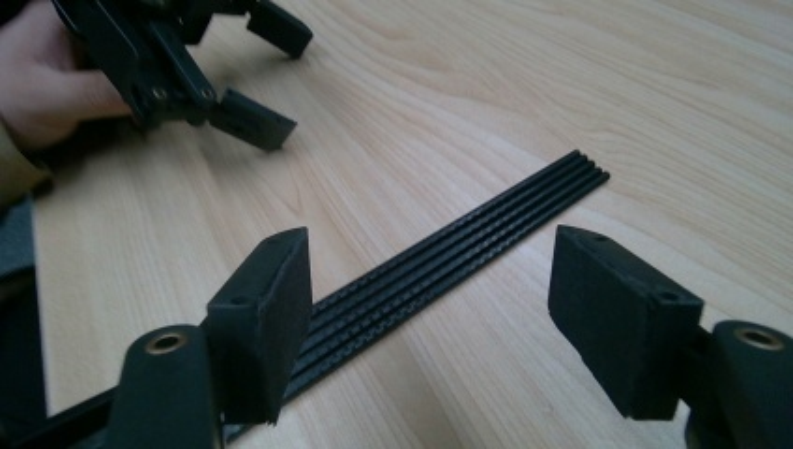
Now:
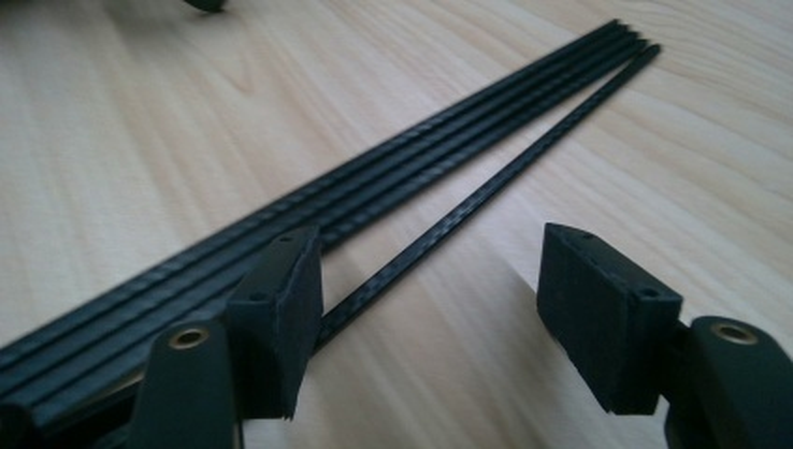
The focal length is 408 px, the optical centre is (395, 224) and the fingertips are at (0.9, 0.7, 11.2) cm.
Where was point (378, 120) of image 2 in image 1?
[393, 237]
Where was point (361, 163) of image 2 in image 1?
[379, 273]
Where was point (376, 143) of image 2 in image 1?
[392, 255]
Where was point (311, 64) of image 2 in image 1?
[344, 191]
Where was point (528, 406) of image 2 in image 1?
out of view
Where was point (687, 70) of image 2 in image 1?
[631, 190]
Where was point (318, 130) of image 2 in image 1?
[349, 244]
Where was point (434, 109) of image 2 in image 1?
[436, 227]
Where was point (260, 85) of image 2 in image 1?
[308, 208]
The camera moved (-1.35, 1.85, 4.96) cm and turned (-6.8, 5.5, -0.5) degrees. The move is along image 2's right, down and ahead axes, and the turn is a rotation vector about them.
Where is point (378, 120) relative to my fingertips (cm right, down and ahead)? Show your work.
In image 1: (393, 237)
Lens distortion: small
Without the rotation = (393, 237) rotated by (6.8, -5.5, 0.5) degrees = (354, 188)
Disparity in y = 188 - 120 = 68 px
Pixels from centre = 188 - 224 = -36 px
Depth = (focal length * move down - pixels from centre * move ahead) / disparity = (408 * 1.85 - (-36) * 4.96) / 68 = (754.8 - (-178.56)) / 68 = 933.36 / 68 = 13.7 cm
Right of the camera = (x - centre x) * depth / focal length = (378 - 395) * 13.7 / 408 = -0.6 cm
Down from the camera = (y - centre y) * depth / focal length = (120 - 224) * 13.7 / 408 = -3.5 cm
From the fingertips = (right, down, depth) - fingertips = (-0.6, -3.5, 13.7) - (0.9, 0.7, 11.2) = (-1.5, -4.2, 2.5) cm
Between the fingers? no
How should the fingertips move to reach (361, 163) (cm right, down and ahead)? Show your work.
In image 1: (379, 273)
Lens distortion: small
Without the rotation = (379, 273) rotated by (6.8, -5.5, 0.5) degrees = (339, 224)
Disparity in y = 224 - 163 = 61 px
Pixels from centre = 224 - 224 = 0 px
Depth = (focal length * move down - pixels from centre * move ahead) / disparity = (408 * 1.85 - 0 * 4.96) / 61 = (754.8 - 0) / 61 = 754.8 / 61 = 12.4 cm
Right of the camera = (x - centre x) * depth / focal length = (361 - 395) * 12.4 / 408 = -1.0 cm
Down from the camera = (y - centre y) * depth / focal length = (163 - 224) * 12.4 / 408 = -1.9 cm
From the fingertips = (right, down, depth) - fingertips = (-1.0, -1.9, 12.4) - (0.9, 0.7, 11.2) = (-1.9, -2.6, 1.2) cm
Between the fingers? no
